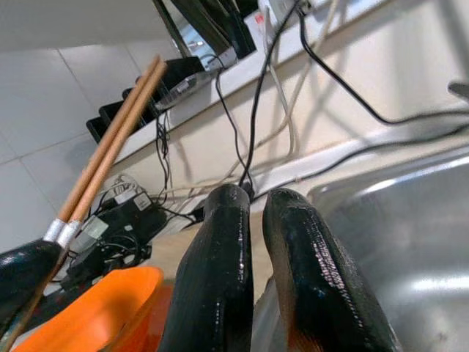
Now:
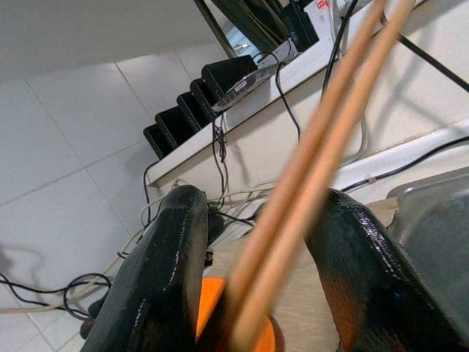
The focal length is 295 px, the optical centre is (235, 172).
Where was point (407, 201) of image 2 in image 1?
[322, 199]
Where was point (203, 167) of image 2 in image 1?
[146, 163]
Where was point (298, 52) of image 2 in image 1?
[239, 59]
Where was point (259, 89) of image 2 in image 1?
[200, 91]
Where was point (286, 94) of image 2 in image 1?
[225, 98]
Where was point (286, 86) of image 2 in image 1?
[225, 91]
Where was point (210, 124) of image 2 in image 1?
[154, 121]
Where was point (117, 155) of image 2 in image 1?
[57, 147]
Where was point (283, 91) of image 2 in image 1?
[223, 95]
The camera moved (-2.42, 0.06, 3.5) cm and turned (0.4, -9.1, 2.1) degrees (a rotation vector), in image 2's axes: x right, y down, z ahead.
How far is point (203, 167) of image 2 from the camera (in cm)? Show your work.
Same point in image 1: (146, 163)
Lens distortion: small
Without the rotation = (146, 163) rotated by (-0.4, 9.1, -2.1) degrees = (195, 168)
Parallax in x = 195 - 203 = -8 px, too small to triangulate
Depth by eye ≈ 74.5 cm
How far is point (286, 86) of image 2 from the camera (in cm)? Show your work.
Same point in image 1: (225, 91)
Lens distortion: small
Without the rotation = (225, 91) rotated by (-0.4, 9.1, -2.1) degrees = (269, 92)
Parallax in x = 269 - 286 = -17 px
Pixels from centre = 269 - 235 = 34 px
Depth = (focal length · move right - pixels from centre · move ahead) / parallax = (295 · (-2.42) - 34 · 3.5) / (-17) = (-713.9 - 119) / (-17) = -832.9 / (-17) = 49.0 cm
